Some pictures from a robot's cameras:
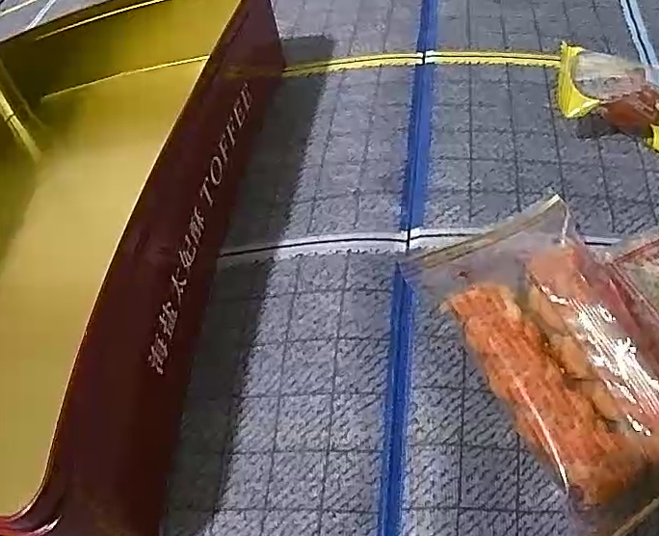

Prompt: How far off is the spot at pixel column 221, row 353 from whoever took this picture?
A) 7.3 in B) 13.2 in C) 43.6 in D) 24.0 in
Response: A

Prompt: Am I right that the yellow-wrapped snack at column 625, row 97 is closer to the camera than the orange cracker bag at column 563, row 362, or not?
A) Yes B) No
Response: B

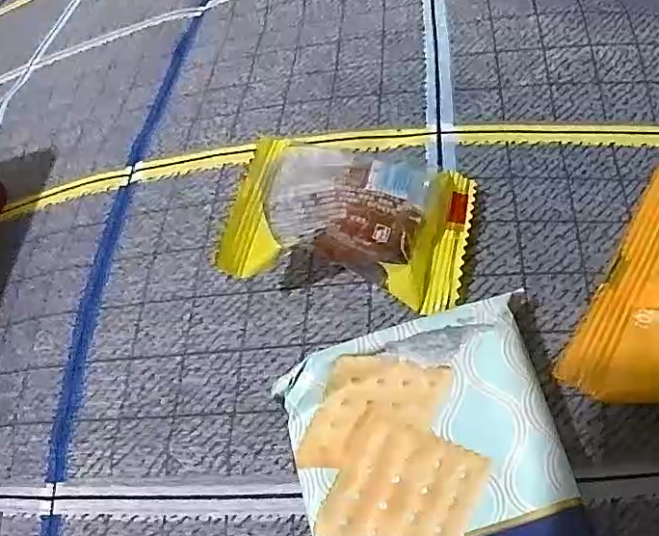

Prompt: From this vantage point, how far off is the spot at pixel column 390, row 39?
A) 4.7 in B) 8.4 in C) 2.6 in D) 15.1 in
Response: B

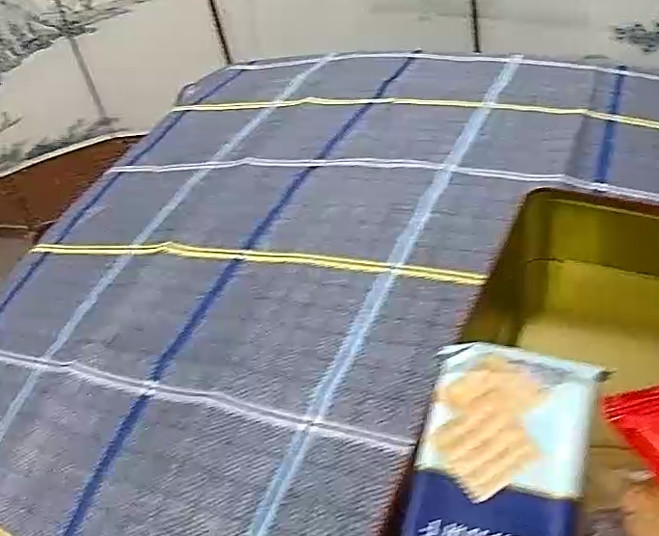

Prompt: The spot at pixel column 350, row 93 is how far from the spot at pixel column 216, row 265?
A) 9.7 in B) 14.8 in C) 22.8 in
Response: A

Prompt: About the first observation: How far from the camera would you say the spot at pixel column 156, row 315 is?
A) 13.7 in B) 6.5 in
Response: B

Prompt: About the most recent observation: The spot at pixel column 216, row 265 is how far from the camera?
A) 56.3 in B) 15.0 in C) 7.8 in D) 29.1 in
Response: B

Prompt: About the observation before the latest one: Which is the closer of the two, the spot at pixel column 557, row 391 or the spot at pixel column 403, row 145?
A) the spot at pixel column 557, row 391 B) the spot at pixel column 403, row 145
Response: A

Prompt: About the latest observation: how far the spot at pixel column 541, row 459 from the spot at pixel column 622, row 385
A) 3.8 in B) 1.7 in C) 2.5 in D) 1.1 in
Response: A

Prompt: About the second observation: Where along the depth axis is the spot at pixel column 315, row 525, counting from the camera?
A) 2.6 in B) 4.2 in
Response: B

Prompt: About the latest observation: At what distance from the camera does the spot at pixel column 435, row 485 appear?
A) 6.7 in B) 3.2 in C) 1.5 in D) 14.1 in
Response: A

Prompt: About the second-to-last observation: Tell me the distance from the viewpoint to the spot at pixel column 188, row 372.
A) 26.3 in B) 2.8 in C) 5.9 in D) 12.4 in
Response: C

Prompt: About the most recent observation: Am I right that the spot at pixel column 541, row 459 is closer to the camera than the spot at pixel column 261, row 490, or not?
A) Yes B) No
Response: A

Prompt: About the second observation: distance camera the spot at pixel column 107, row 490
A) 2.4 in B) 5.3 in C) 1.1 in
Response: B

